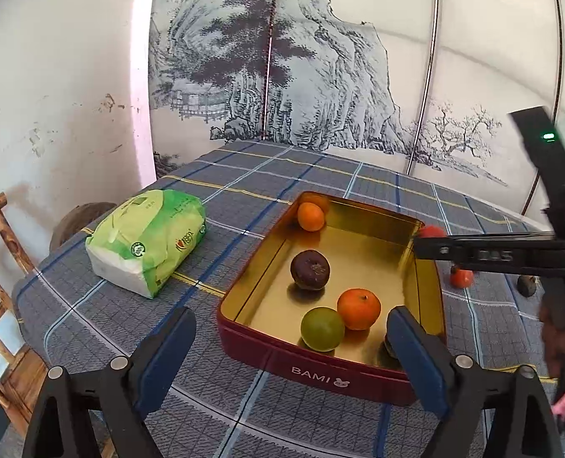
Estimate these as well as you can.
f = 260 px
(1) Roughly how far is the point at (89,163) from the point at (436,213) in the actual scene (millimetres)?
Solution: 1092 millimetres.
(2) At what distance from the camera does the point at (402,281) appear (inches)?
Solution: 11.0 inches.
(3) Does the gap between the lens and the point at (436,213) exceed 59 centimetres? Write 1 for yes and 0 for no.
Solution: 0
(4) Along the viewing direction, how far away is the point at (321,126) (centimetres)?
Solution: 76.0 centimetres.
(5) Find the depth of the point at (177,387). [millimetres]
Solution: 158 millimetres.
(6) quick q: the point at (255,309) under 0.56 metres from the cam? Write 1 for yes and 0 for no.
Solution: 1
